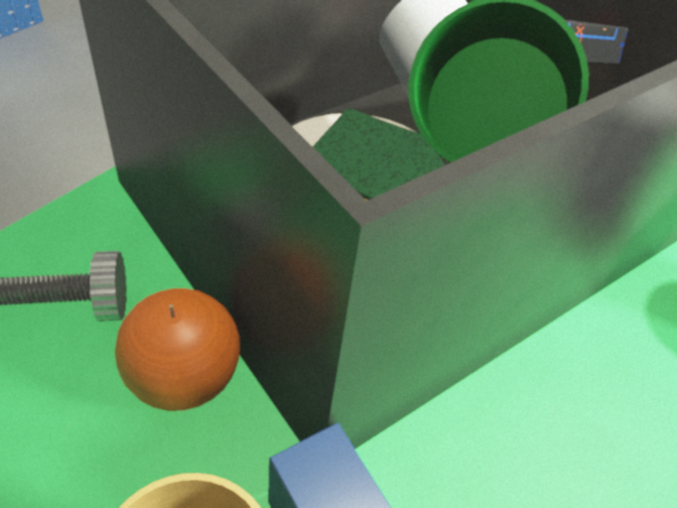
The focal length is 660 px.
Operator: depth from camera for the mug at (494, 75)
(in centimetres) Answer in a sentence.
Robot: The mug at (494, 75) sits 40.9 cm from the camera.
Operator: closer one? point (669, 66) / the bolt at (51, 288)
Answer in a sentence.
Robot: Looking at point (669, 66) and the bolt at (51, 288), what sits nearer the lens is point (669, 66).
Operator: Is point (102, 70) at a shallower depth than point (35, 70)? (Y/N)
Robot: Y
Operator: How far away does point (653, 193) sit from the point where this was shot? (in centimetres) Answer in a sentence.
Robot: Point (653, 193) sits 43.1 cm from the camera.
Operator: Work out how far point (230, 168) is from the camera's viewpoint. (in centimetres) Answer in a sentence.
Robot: The distance between the camera and point (230, 168) comes out to 32.8 cm.
